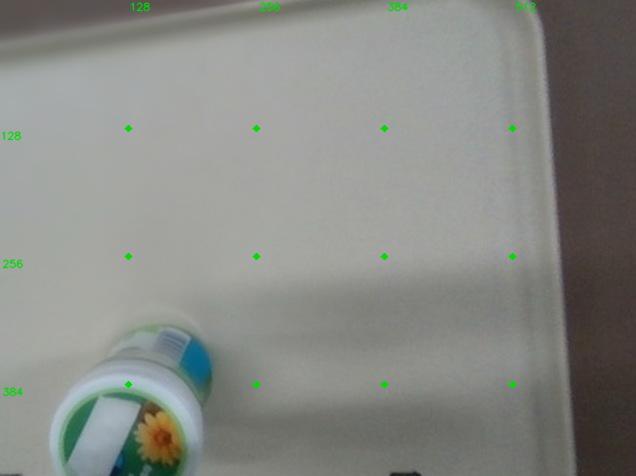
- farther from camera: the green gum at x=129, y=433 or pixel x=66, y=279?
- Pixel x=66, y=279 is further away.
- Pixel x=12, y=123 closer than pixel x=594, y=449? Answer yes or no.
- yes
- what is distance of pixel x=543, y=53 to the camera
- Roughly 11.6 in.
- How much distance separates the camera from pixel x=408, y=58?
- Estimated at 11.5 in.
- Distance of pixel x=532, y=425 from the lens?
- Looks like 12.3 in.
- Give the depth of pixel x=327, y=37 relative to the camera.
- Pixel x=327, y=37 sits about 11.3 in away.
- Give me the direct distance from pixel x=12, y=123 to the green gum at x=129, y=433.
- I get 6.2 in.
